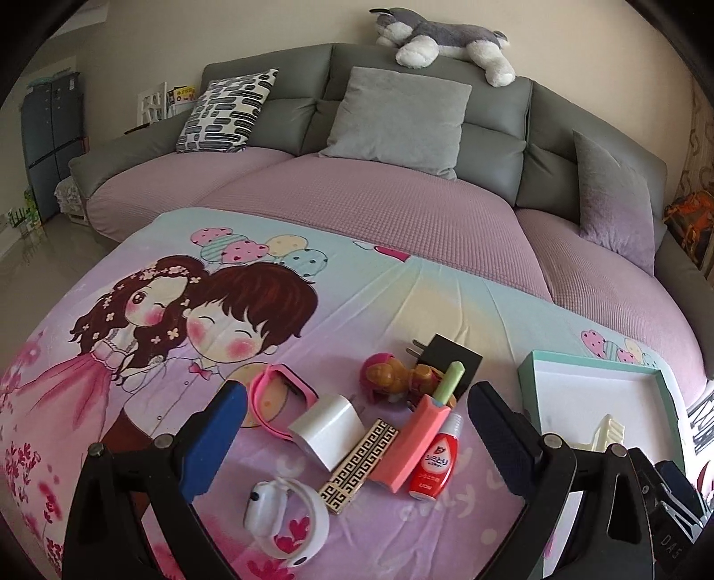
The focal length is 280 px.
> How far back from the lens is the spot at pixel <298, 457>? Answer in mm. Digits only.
179
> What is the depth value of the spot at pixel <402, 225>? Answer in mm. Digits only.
455
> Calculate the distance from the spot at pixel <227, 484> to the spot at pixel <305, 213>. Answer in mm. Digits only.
429
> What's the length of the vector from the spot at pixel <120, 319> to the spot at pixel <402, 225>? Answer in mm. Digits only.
450
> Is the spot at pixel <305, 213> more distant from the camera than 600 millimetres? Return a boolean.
False
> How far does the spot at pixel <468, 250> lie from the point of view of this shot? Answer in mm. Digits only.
427
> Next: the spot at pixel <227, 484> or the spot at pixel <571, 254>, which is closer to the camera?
spot at pixel <227, 484>
